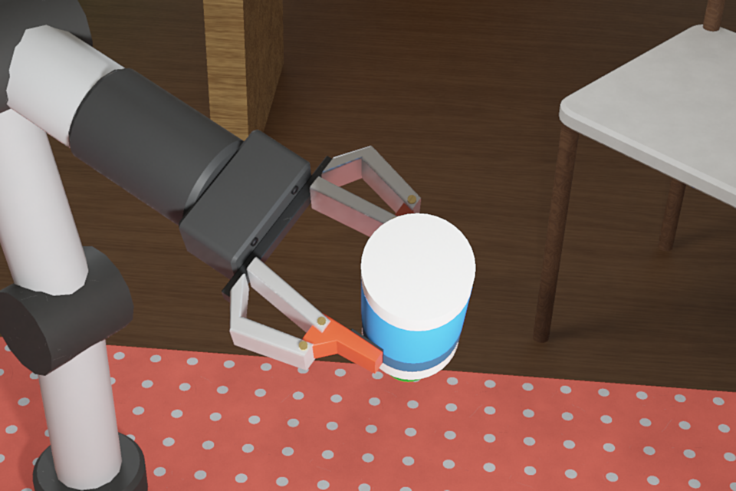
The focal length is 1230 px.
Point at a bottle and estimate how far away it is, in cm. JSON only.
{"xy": [415, 293], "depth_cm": 54.2}
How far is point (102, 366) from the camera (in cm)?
89.9
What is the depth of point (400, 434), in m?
1.057
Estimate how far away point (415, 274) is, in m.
0.545
